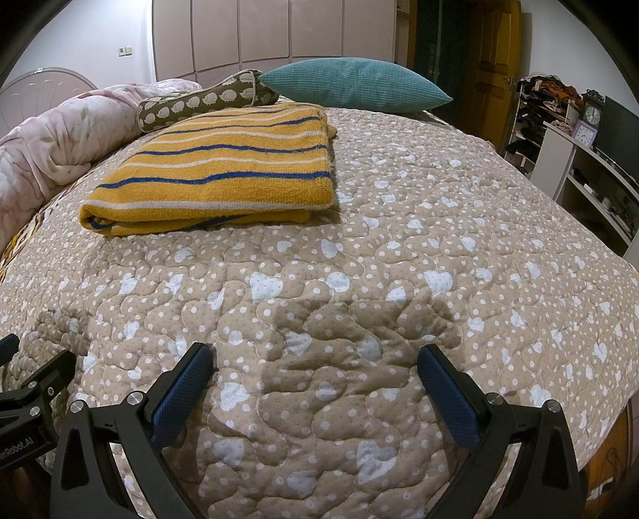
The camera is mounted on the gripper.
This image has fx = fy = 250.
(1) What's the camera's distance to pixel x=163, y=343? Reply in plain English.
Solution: Pixel x=163, y=343 sits 4.1 inches from the camera.
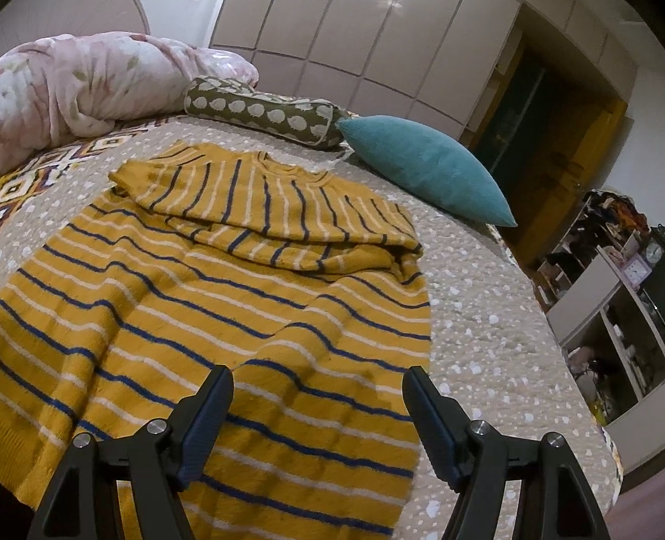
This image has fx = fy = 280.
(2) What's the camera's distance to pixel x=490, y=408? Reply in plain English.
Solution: Pixel x=490, y=408 sits 8.8 inches from the camera.
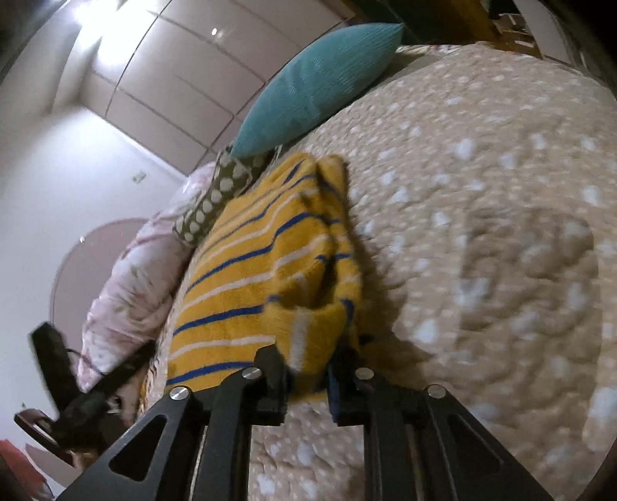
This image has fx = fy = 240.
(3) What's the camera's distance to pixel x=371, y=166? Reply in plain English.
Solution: Pixel x=371, y=166 sits 8.4 inches from the camera.
